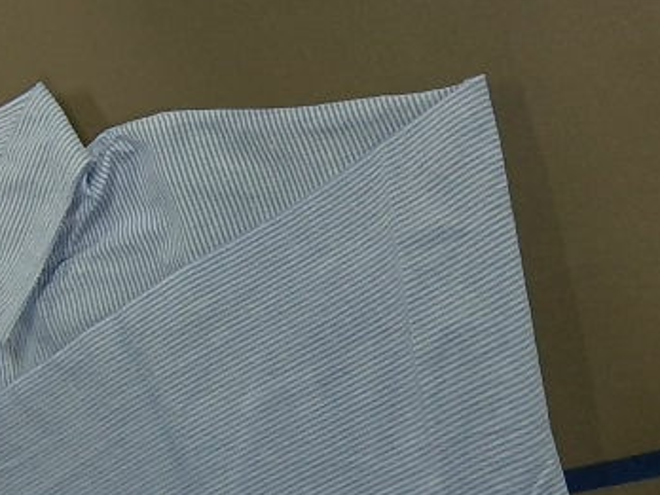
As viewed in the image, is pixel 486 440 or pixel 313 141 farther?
pixel 313 141

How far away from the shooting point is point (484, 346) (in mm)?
347

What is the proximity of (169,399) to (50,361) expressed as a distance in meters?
0.068

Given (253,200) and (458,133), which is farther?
(253,200)

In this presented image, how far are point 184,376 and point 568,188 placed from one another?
7.23 inches

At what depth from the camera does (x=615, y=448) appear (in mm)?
340

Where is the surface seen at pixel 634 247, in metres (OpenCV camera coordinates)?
(0.117, 0.000, 0.339)

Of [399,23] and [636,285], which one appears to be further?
[399,23]

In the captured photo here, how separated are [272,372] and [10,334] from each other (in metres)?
0.134

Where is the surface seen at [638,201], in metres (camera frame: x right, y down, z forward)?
(0.118, -0.017, 0.340)

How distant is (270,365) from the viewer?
380 millimetres

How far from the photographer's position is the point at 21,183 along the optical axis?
41.8 cm

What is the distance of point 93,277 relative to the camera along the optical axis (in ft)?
1.350

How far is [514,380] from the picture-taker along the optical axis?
0.342 m

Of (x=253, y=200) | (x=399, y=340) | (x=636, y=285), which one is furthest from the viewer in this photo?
(x=253, y=200)

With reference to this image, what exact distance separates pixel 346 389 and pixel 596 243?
0.387ft

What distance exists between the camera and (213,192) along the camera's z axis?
38.8 centimetres

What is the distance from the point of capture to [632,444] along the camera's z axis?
13.31 inches

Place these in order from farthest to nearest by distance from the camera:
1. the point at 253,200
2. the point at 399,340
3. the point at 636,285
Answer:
the point at 253,200 → the point at 399,340 → the point at 636,285

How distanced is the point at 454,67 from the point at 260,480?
194mm

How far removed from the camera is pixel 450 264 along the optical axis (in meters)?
0.352

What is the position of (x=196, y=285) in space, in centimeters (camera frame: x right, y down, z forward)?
(-6.0, 1.7, 38.9)

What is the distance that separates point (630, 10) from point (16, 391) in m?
0.324
